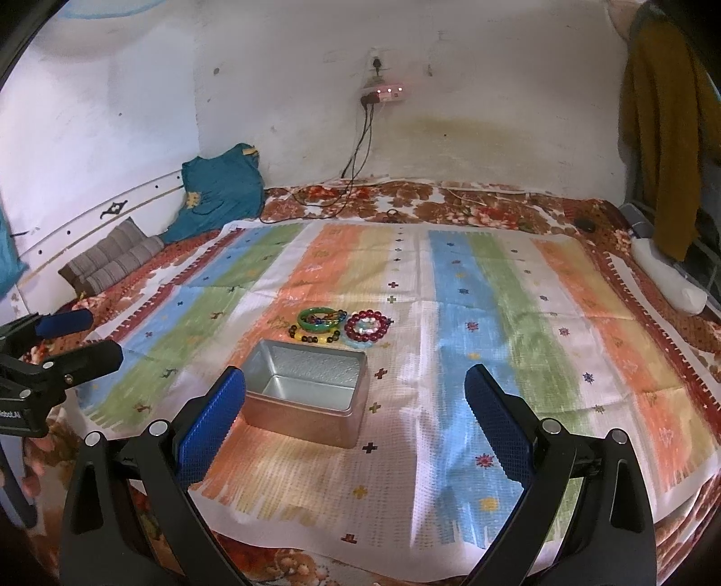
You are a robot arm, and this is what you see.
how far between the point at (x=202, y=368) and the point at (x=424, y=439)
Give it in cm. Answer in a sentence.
Between the point at (x=202, y=368) and the point at (x=424, y=439), the distance is 32.8 centimetres.
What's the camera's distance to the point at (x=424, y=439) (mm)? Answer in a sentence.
The point at (x=424, y=439) is at a depth of 269 millimetres.
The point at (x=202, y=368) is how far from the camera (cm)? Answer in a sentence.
In this image, the depth of the point at (x=202, y=368) is roughly 36.3 centimetres.
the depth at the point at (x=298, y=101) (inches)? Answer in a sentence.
In this image, the depth of the point at (x=298, y=101) is roughly 38.0 inches.
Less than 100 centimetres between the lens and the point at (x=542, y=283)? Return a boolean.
True
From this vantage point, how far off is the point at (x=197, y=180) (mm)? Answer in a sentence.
Seen from the camera, the point at (x=197, y=180) lies at a depth of 1051 millimetres.
